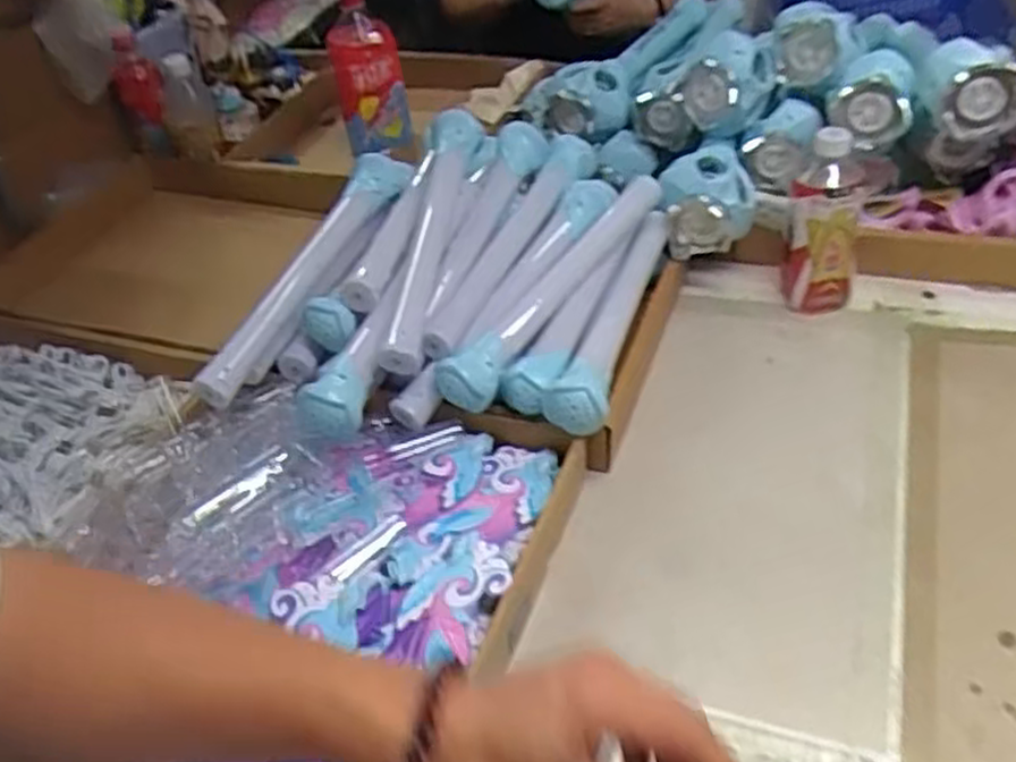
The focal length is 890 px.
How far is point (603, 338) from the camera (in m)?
0.796
